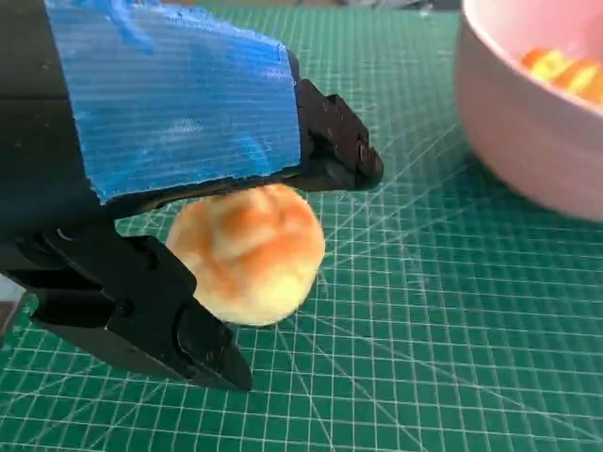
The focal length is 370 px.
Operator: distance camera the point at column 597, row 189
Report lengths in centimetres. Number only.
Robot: 16.6
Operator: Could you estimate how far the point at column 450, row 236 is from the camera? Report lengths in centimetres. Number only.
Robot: 21.9
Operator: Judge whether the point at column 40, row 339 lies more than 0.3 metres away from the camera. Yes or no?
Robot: no
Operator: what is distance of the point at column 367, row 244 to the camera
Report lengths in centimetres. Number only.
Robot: 21.5
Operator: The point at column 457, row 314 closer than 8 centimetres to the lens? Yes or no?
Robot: no
